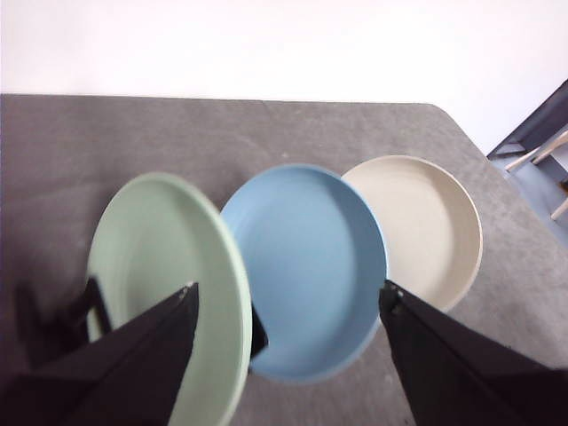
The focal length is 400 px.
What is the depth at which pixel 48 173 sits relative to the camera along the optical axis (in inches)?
18.34

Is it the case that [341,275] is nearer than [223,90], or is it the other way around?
[341,275]

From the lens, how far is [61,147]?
495 millimetres

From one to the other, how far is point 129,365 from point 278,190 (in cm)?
34.2

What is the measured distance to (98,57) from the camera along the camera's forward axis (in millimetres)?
530

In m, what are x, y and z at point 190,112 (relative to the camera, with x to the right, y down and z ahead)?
(-0.157, -0.159, 0.633)

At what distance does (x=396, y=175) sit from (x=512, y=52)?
0.700m

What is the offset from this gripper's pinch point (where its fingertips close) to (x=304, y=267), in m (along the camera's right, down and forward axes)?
(0.014, 0.028, 0.274)

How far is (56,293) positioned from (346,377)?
1.051ft

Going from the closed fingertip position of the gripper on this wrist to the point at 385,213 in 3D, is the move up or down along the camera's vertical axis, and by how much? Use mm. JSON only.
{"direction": "up", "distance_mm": 27}

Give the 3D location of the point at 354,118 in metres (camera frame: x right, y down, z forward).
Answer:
(0.131, -0.195, 0.824)

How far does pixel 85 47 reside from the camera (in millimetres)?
511

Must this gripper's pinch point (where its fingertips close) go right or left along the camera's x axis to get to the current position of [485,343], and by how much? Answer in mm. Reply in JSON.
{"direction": "right", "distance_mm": 43}

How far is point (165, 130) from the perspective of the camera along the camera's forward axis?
58.6cm

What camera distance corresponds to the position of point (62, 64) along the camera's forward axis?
515 millimetres

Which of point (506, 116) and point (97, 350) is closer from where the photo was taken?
point (97, 350)

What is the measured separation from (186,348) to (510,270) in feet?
2.437

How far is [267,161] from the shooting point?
0.632 m

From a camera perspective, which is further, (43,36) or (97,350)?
(43,36)

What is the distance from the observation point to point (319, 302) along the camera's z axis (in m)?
0.388

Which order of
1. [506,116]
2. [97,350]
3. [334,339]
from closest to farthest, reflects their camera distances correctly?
[97,350]
[334,339]
[506,116]

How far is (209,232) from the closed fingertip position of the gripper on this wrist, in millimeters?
168

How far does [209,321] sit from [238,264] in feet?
0.181

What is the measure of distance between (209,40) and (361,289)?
1.398ft

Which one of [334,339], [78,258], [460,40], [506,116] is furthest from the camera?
[506,116]

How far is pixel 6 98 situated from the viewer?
0.503 m

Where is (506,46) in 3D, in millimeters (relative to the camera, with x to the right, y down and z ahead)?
(500, -388, 940)
